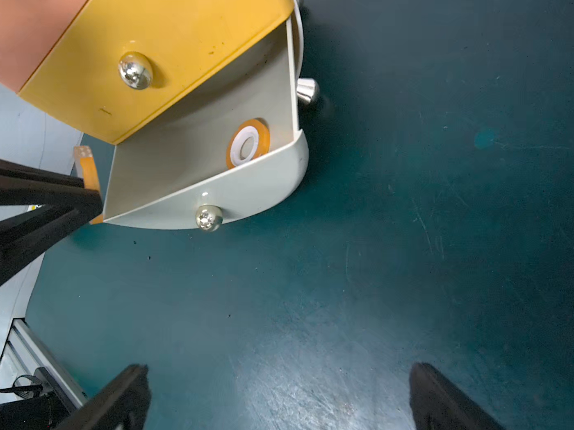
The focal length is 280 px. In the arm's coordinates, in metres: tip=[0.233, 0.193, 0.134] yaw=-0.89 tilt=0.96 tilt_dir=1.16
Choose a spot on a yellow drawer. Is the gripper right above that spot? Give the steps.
Yellow drawer: pixel (188, 26)
Going straight down, the gripper lands at: (374, 362)
Gap right in the image ≈ -0.065 m
Gap up in the image ≈ 0.198 m
Image right, in the arm's axes = (cos(yaw), sin(yaw)) = (cos(-0.89), sin(-0.89)) = (0.629, -0.777)
Image up, in the arm's axes = (-sin(yaw), cos(yaw)) = (0.777, 0.629)
Move = gap right × image right + gap up × image up = -0.065 × (0.629, -0.777) + 0.198 × (0.777, 0.629) = (0.113, 0.175) m
Goal = tip + move = (0.233, 0.193) + (0.113, 0.175) = (0.346, 0.368) m
Distance to move = √(0.113² + 0.175²) = 0.208 m
Lined up (within 0.02 m)? 0.208 ≥ 0.02, so no
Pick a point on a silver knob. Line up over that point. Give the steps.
Silver knob: pixel (137, 73)
Going straight down, the gripper lands at: (374, 362)
Gap right in the image ≈ -0.108 m
Gap up in the image ≈ 0.179 m
Image right, in the arm's axes = (cos(yaw), sin(yaw)) = (cos(-0.89), sin(-0.89)) = (0.629, -0.777)
Image up, in the arm's axes = (-sin(yaw), cos(yaw)) = (0.777, 0.629)
Move = gap right × image right + gap up × image up = -0.108 × (0.629, -0.777) + 0.179 × (0.777, 0.629) = (0.071, 0.197) m
Goal = tip + move = (0.233, 0.193) + (0.071, 0.197) = (0.304, 0.390) m
Distance to move = √(0.071² + 0.197²) = 0.209 m
Lined up before moving (within 0.02 m)? 0.209 ≥ 0.02, so no
